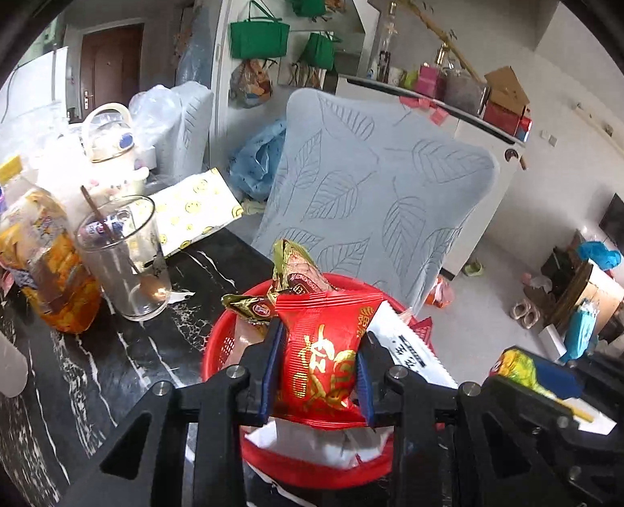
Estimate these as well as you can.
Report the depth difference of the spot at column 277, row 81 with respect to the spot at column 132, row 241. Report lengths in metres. The spot at column 277, row 81 is 1.59 meters farther back.
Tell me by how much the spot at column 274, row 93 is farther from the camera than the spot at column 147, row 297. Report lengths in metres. 1.49 meters.
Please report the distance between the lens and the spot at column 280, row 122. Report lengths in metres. About 1.49 meters from the camera.
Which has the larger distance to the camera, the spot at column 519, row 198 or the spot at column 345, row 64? Probably the spot at column 345, row 64.
